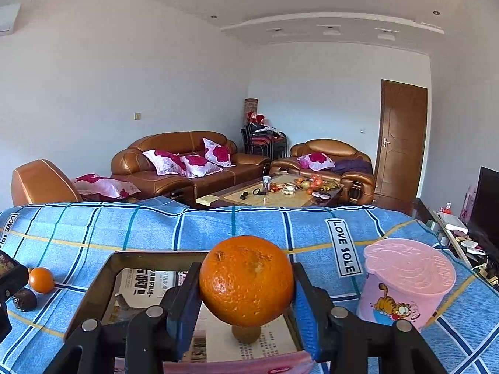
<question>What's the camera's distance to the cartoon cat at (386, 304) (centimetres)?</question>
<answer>15.9 centimetres or so.</answer>
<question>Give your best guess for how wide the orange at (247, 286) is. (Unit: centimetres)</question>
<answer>I'd say 4.2 centimetres.</answer>
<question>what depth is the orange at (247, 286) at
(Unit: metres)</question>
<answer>Somewhere near 0.090 metres.</answer>
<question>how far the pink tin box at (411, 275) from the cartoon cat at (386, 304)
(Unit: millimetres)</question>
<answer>roughly 33 millimetres</answer>
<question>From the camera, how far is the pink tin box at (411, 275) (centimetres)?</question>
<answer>Maybe 15.3 centimetres.</answer>
